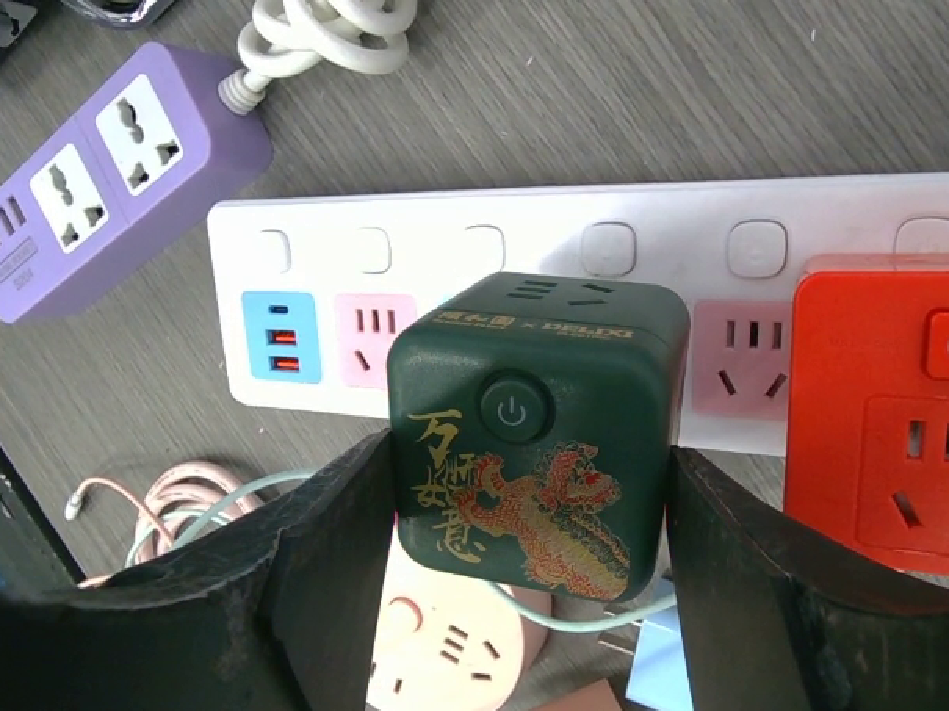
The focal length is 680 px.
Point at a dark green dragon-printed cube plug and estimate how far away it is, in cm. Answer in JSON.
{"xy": [536, 368], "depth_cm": 12.6}
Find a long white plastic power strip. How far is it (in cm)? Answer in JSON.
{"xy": [716, 241], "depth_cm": 18.9}
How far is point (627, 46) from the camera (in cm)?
21.4
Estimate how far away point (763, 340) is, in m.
0.191
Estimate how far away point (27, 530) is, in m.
0.386
